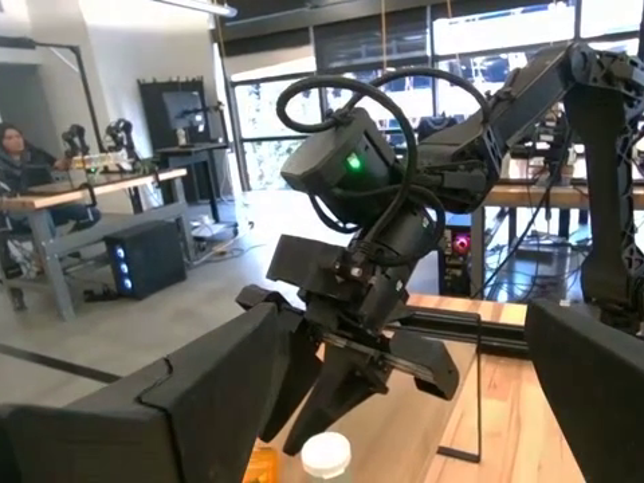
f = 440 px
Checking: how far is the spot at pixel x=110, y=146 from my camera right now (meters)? 3.560 meters.
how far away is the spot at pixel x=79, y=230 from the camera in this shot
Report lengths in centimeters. 314.0 centimeters.
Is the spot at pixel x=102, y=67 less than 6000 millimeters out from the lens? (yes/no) Yes.
